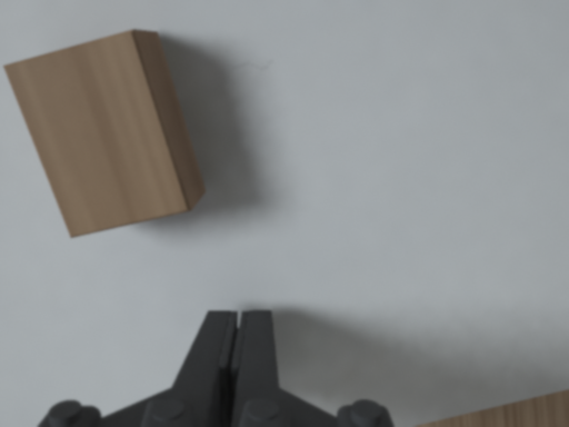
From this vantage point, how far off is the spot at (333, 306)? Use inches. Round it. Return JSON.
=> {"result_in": 5}
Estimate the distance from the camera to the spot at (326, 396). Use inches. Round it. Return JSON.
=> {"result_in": 5}
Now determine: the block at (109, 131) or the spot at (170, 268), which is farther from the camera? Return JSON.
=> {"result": "spot at (170, 268)"}
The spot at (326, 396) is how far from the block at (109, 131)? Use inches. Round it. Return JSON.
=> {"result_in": 3}
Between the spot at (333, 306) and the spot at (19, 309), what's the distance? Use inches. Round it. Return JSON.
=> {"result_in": 3}
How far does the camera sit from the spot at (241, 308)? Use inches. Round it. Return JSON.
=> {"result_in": 5}
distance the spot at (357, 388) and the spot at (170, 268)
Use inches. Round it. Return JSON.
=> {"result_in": 2}
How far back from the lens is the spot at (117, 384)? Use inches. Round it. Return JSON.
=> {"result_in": 5}
